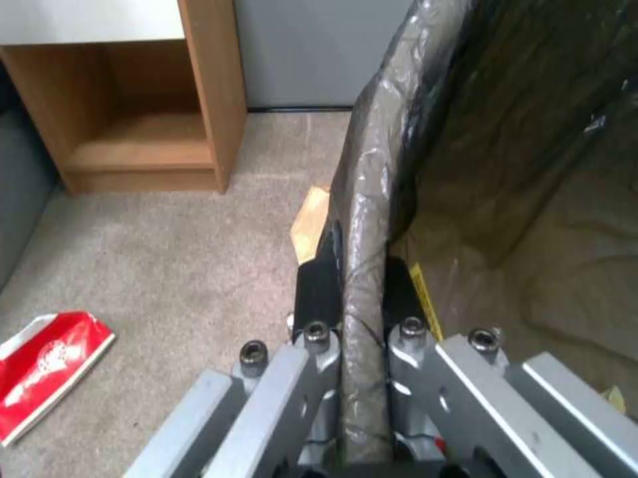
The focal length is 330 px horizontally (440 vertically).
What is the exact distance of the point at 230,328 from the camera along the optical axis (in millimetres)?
598

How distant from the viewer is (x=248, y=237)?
0.724 m

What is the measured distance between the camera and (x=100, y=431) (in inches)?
19.91

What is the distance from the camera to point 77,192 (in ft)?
2.723

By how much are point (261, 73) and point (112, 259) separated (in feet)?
1.837

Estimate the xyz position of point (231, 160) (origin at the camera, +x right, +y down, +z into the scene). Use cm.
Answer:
(-22.5, -16.3, 86.3)

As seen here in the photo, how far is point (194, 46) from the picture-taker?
62.7 cm

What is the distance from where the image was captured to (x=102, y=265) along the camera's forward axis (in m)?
0.691

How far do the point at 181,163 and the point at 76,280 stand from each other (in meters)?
0.291

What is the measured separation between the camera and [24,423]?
50.0 centimetres

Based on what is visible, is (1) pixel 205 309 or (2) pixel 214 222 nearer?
(1) pixel 205 309

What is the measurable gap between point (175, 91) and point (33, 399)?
0.719m

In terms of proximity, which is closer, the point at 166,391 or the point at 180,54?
the point at 166,391

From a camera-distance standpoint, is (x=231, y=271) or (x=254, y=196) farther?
(x=254, y=196)

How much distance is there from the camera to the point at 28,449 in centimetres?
49.2

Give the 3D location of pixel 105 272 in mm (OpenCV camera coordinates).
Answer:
(-445, 48, 682)

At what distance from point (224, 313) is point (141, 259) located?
0.759 feet

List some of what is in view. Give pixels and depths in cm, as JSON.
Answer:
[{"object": "brown paper bag", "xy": [311, 218], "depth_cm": 67.9}, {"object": "red carton", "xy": [47, 361], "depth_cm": 53.4}, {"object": "bedside counter", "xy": [126, 100], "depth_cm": 97.0}]
